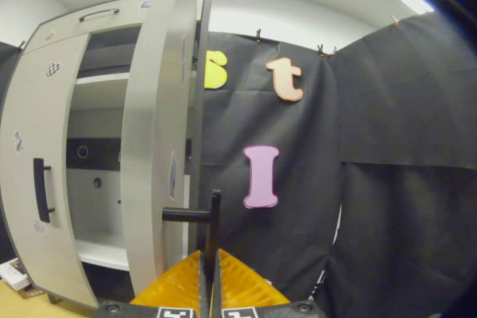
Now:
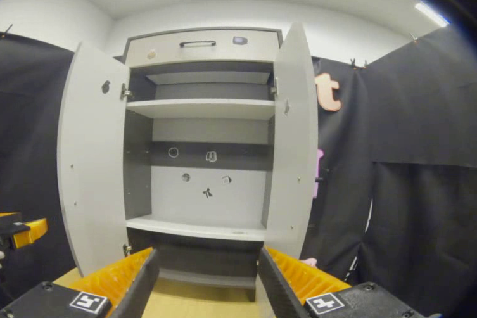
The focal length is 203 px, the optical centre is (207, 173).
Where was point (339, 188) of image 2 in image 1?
[300, 194]
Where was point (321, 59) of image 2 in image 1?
[281, 43]
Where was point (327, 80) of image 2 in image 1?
[287, 66]
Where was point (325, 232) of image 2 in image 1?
[285, 244]
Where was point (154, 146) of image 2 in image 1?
hidden
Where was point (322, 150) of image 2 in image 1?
[278, 148]
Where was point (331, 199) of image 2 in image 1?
[291, 207]
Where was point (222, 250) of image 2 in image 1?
hidden
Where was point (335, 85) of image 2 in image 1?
[296, 72]
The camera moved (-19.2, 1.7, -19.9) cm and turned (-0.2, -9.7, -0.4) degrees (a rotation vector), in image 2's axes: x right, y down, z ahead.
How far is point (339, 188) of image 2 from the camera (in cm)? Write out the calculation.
Match in image 1: (300, 194)
Lens distortion: too large to triangulate
Depth by eye ≈ 104.5 cm
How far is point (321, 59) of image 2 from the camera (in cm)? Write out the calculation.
Match in image 1: (281, 43)
Lens distortion: too large to triangulate
Depth by eye ≈ 99.4 cm
